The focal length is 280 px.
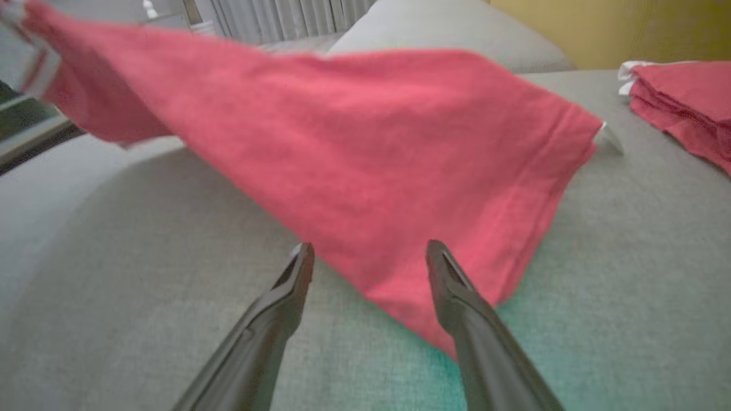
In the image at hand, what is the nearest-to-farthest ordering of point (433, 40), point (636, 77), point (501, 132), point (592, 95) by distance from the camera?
point (501, 132), point (636, 77), point (592, 95), point (433, 40)

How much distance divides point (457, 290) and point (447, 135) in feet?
0.343

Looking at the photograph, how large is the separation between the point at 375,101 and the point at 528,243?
111 mm

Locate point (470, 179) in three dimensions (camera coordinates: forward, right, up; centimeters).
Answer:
(15.4, 5.7, 2.7)

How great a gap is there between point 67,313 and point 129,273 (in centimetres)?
3.9

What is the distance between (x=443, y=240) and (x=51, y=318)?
23.2cm

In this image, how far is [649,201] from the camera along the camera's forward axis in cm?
15.4

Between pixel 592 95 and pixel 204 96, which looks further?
pixel 592 95

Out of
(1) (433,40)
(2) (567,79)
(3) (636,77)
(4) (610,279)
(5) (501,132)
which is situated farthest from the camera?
(1) (433,40)

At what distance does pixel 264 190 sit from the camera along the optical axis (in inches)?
5.92

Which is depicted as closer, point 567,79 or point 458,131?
point 458,131

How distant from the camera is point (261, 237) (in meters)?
0.174

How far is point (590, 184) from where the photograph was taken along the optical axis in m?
0.169

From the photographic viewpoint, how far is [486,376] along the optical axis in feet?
0.202

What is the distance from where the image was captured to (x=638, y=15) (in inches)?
15.31

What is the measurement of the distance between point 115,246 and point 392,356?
205mm

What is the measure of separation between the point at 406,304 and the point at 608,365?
8.0 centimetres

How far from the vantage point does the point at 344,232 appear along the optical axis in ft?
0.479

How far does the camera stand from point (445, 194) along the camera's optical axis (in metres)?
0.154

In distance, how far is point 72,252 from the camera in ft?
0.642

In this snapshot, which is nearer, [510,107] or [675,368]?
[675,368]

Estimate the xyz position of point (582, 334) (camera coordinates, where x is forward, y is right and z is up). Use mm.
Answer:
(112, 89, -43)

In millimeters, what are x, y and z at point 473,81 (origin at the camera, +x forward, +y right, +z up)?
(161, 62, 85)
